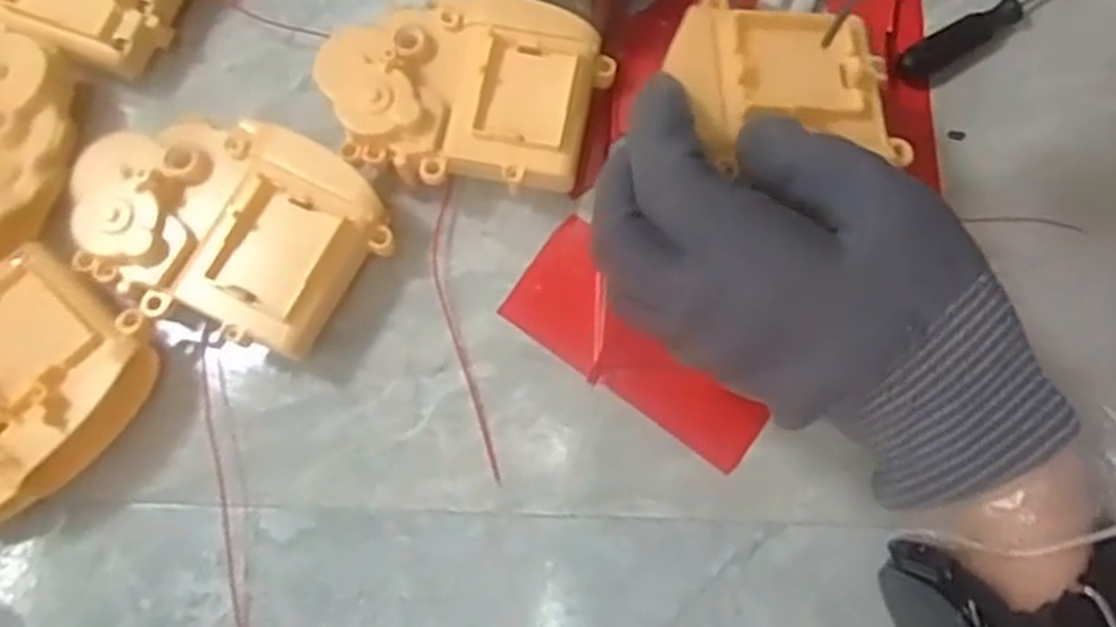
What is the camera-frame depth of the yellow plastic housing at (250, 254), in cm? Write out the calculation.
Opposite edges: (69, 234), (393, 236)
Real size across the line of sight ≈ 11.5 cm
Size in pixels = √((393 − 69)² + (236 − 234)²) = 324 px
Focal length ≈ 900 px
Distance from the camera = focal length × real size ÷ size in pixels = 900 × 11.5 ÷ 324 = 31.9 cm
